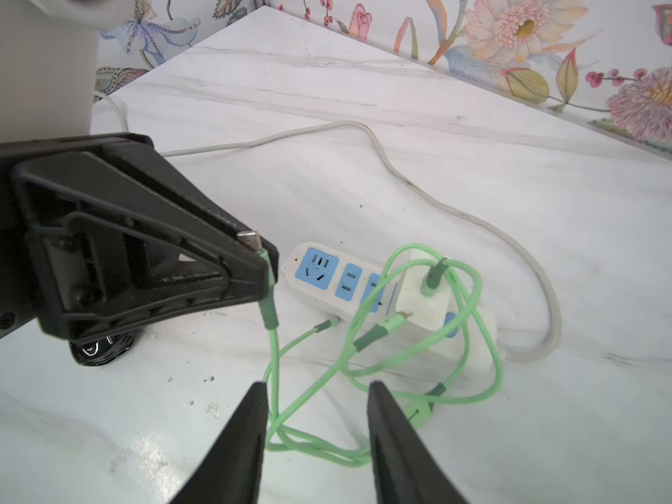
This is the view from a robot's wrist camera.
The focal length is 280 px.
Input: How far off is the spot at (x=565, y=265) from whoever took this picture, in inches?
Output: approx. 11.7 inches
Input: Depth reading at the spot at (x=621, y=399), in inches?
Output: approx. 9.6 inches
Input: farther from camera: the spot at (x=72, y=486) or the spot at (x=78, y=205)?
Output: the spot at (x=72, y=486)
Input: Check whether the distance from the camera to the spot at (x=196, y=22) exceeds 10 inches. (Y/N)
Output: Y
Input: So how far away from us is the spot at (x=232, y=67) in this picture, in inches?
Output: approx. 19.1 inches
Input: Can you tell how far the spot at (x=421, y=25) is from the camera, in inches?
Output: approx. 17.9 inches
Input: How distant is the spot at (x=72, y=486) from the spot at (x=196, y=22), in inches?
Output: approx. 27.8 inches
